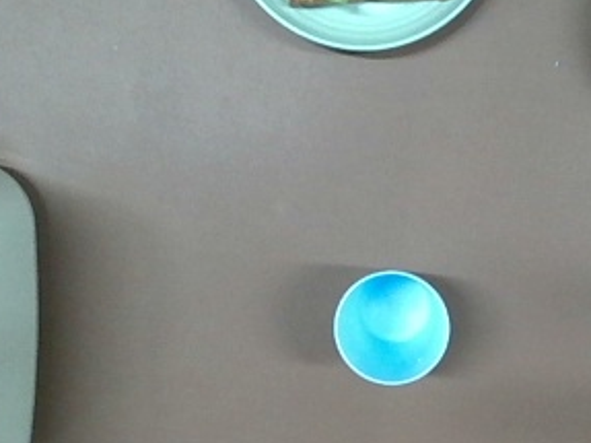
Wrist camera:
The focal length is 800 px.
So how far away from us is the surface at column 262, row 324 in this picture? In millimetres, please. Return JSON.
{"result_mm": 624}

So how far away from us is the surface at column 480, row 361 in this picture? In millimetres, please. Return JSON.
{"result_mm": 601}

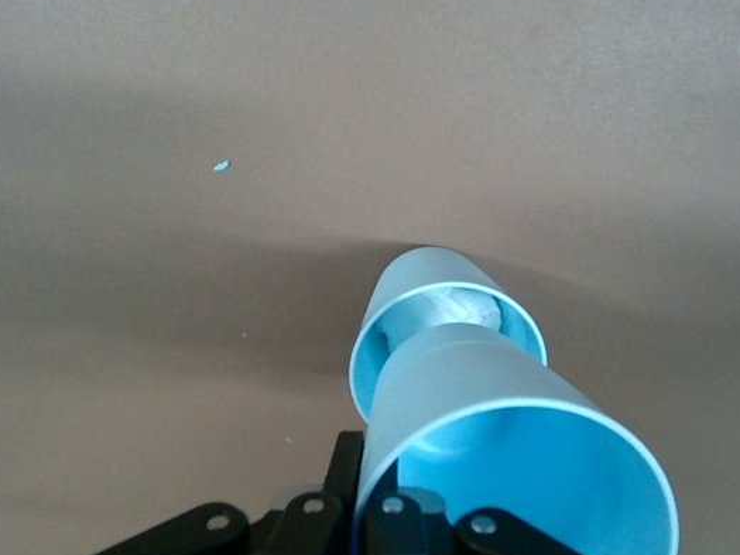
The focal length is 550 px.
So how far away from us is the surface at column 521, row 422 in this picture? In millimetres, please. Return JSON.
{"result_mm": 197}

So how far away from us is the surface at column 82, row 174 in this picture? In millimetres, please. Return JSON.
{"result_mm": 268}

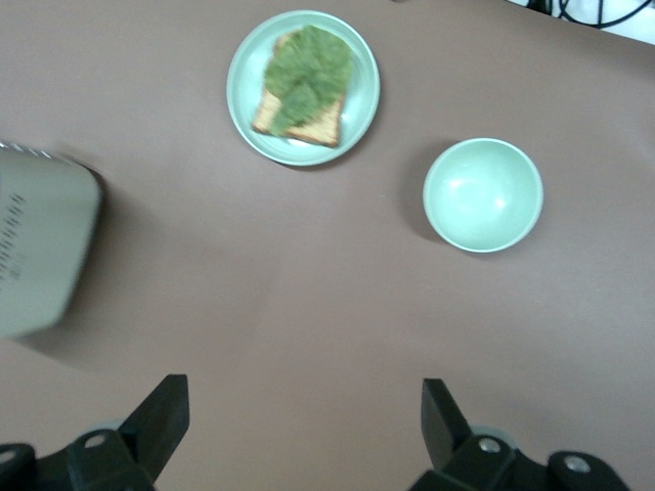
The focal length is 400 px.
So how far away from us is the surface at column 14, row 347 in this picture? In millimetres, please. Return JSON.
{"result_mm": 604}

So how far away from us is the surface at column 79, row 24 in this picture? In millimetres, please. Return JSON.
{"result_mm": 569}

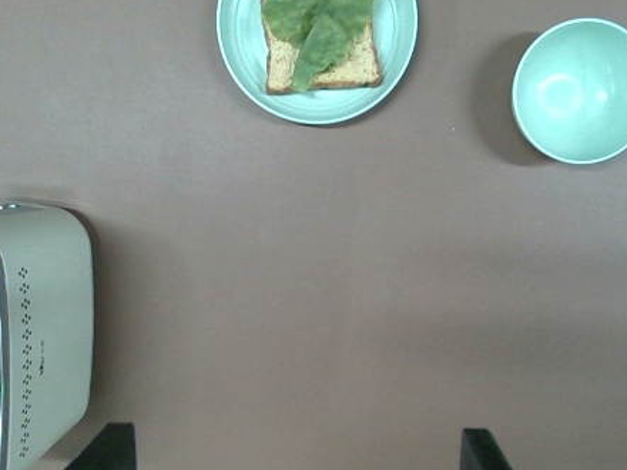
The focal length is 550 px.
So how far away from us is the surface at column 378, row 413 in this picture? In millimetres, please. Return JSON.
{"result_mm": 612}

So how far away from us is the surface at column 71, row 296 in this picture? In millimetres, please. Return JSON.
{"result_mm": 548}

